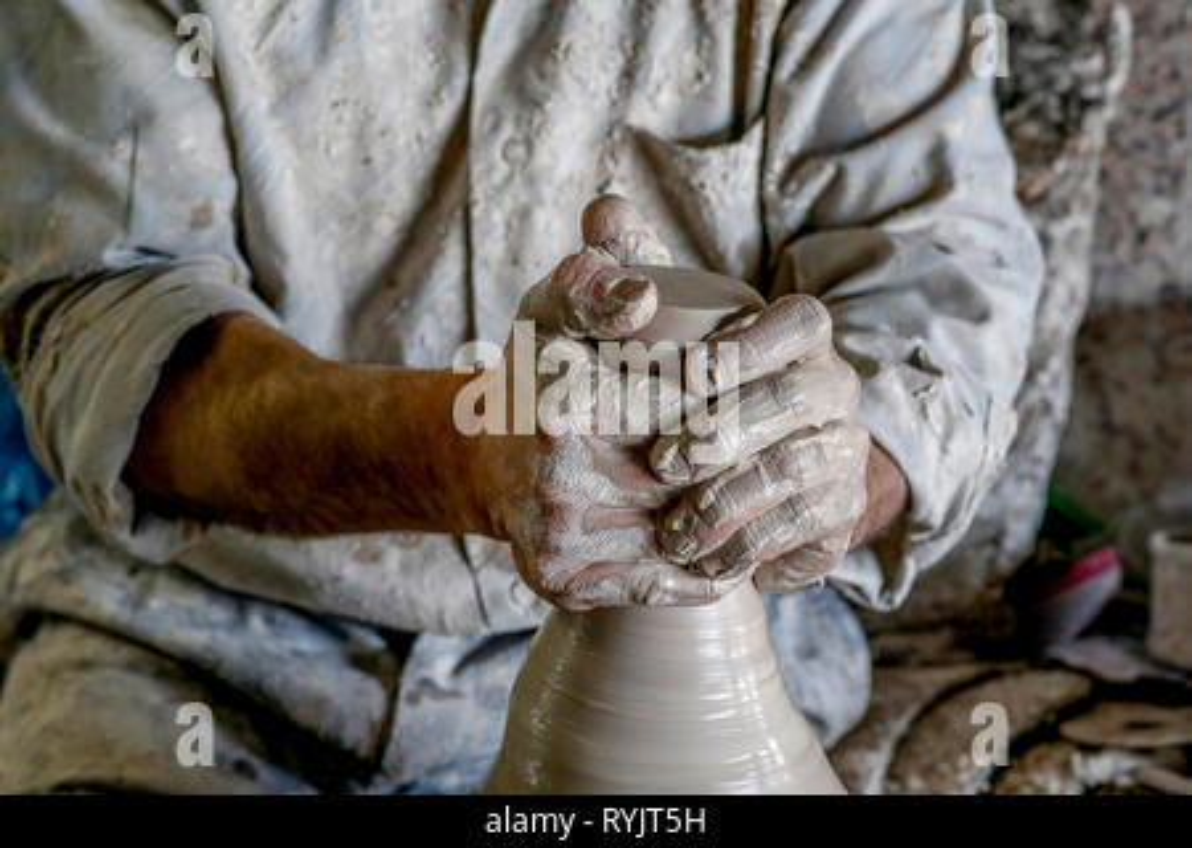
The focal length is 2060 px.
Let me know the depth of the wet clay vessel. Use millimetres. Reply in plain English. The distance from the camera to the wet clay vessel comes out to 984mm.
